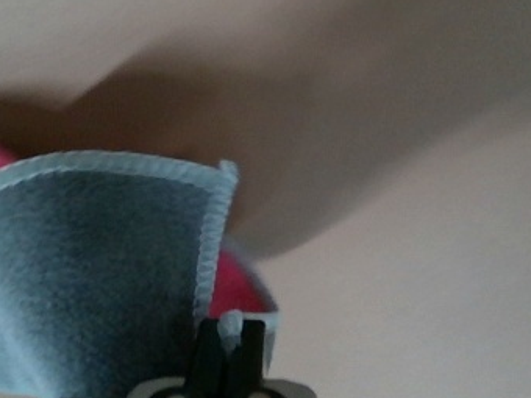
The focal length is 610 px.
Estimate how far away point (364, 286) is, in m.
0.26
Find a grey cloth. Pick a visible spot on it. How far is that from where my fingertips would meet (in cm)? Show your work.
Where the fingertips would meet: pixel (235, 356), depth ≈ 16.4 cm
Grey cloth: pixel (69, 289), depth ≈ 15.1 cm
Ahead = object depth - fingertip depth = 15.1 - 16.4 = -1.3 cm
Right of the fingertips ≈ -4.1 cm
Down from the fingertips ≈ -2.1 cm
Straight-line distance = √(ahead² + right² + down²) = √((-1.3)² + (-4.1)² + (-2.1)²) = 4.8 cm
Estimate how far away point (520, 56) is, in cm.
19.6
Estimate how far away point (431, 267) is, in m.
0.25
